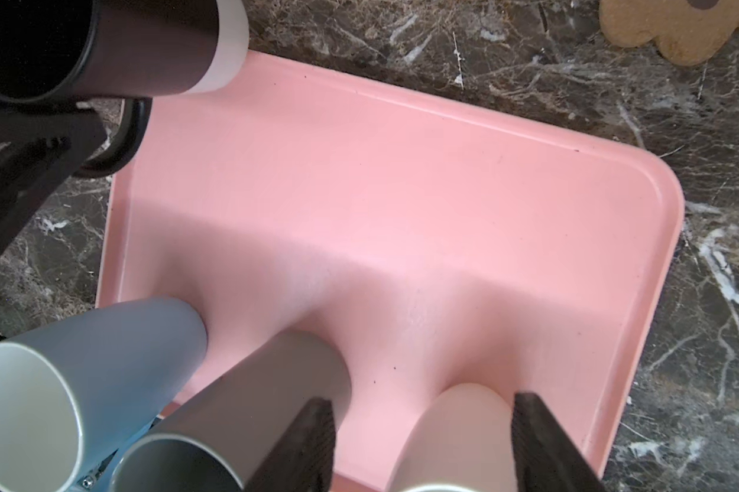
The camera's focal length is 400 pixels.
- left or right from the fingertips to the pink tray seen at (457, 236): right
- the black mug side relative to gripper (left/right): left
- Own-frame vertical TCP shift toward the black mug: up
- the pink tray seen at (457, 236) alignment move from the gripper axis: 2 centimeters to the right, 5 centimeters down
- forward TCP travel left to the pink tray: 16 centimeters
